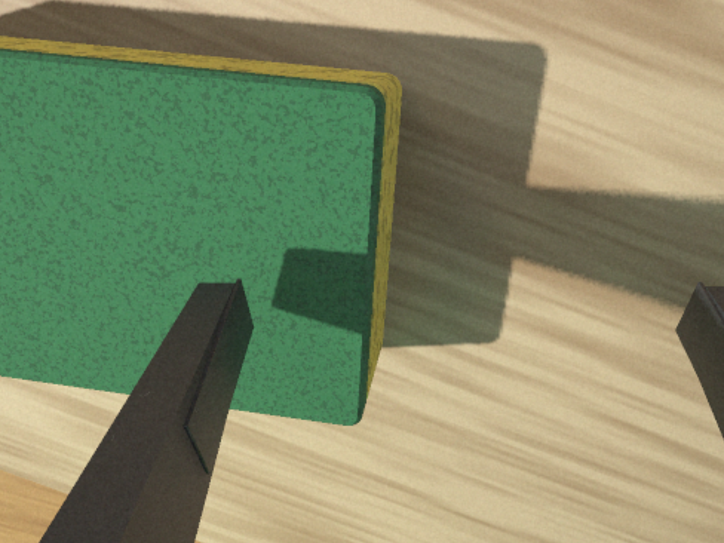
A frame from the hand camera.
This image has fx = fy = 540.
| the surface at [387, 315] or the sponge located at [158, 209] in front | sponge located at [158, 209] |
| camera depth of the surface at [551, 205] (inches) | 4.8 |
| closer to camera (the surface at [565, 402] vs the surface at [134, 175]) | surface at [134, 175] |
